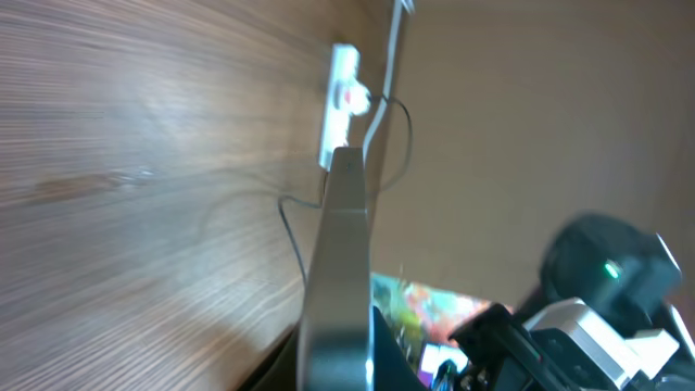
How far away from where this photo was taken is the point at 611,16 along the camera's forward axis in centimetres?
74.9

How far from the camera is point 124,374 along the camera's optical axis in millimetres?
320

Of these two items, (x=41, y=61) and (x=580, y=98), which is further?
(x=580, y=98)

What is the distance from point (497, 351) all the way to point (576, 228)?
0.116 meters

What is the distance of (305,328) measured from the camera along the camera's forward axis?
63 mm

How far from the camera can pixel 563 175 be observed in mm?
829

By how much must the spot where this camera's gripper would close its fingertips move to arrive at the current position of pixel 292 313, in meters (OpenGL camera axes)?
(-0.101, -0.181, -0.550)

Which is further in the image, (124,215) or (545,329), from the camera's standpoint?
(124,215)

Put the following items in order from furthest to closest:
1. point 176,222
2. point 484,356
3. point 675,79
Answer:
point 675,79 > point 176,222 > point 484,356

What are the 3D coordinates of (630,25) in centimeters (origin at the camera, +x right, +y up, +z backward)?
(60.0, 36.4, -74.0)

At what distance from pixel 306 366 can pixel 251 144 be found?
0.385 m

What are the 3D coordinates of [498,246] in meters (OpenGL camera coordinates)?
(0.392, -0.129, -0.913)

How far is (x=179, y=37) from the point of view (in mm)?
295

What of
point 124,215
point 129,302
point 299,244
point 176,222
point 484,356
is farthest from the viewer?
point 299,244

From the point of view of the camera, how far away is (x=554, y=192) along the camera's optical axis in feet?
2.759

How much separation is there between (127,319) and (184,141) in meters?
0.167

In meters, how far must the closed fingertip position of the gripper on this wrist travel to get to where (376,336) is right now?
0.024

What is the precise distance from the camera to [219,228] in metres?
0.400

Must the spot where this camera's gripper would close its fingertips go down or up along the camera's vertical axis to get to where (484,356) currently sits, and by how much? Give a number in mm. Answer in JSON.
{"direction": "down", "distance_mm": 85}

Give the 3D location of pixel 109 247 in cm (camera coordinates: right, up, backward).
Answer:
(-19.0, -4.0, -27.8)

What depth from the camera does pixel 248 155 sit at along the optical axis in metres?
0.418

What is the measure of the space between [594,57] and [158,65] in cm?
87.8

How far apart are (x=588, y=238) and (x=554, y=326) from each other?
0.281 feet

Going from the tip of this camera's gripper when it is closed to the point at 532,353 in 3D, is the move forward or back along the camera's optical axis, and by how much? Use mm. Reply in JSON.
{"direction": "forward", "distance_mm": 141}

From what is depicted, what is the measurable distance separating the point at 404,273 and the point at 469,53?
0.619 metres

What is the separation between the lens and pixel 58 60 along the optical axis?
218 millimetres

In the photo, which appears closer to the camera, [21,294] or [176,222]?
[21,294]
